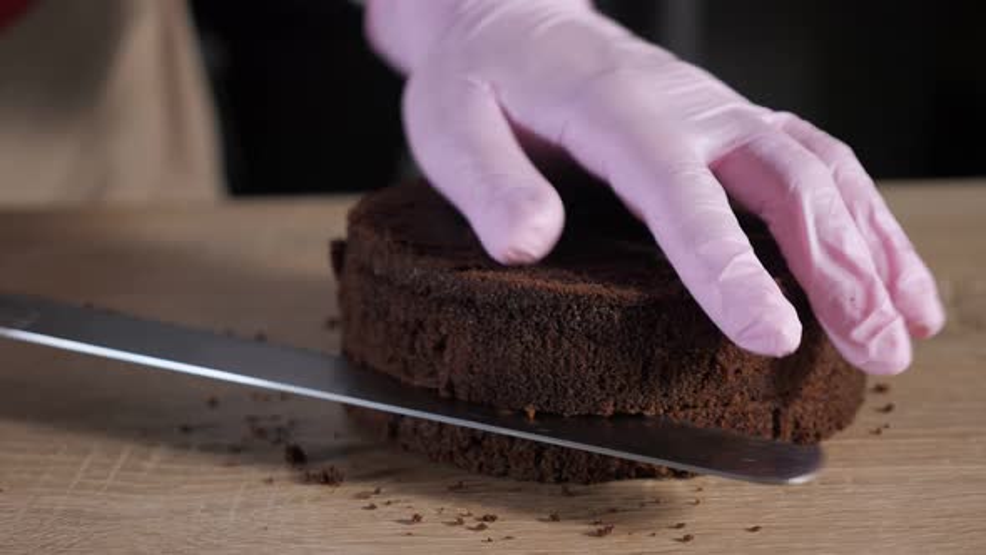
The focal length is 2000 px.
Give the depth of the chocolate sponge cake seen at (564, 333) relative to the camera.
roughly 57 centimeters

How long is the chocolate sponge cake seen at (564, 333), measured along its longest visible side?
roughly 16 centimeters

